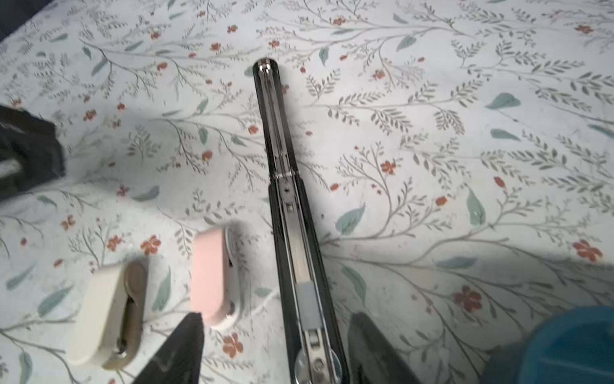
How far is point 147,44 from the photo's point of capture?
0.356 meters

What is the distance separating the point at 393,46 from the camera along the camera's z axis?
325mm

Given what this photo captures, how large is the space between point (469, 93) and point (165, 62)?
1.180 feet

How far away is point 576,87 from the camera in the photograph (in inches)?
11.13

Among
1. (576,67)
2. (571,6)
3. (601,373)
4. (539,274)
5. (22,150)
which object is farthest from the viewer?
(571,6)

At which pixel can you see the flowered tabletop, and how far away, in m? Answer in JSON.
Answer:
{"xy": [449, 104], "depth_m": 0.281}

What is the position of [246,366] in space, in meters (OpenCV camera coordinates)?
(-0.042, 0.108, 0.186)

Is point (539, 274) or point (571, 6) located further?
point (571, 6)

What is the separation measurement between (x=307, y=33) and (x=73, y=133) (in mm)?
308

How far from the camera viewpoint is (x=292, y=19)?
1.184 ft

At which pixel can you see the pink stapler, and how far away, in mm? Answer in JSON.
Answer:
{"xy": [210, 276], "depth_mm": 176}

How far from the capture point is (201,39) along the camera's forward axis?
0.354 metres

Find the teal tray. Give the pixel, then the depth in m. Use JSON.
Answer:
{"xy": [575, 356], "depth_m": 0.175}

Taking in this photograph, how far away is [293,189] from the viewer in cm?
21.5

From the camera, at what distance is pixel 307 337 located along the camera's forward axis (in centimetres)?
16.9

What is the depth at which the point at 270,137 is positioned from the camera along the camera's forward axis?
0.239 metres

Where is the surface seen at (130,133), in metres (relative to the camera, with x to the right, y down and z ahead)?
(-0.200, -0.062, 0.283)

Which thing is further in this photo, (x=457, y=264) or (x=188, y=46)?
(x=188, y=46)

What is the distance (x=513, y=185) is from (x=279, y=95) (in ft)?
0.689

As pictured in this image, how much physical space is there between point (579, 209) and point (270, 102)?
25.6 cm
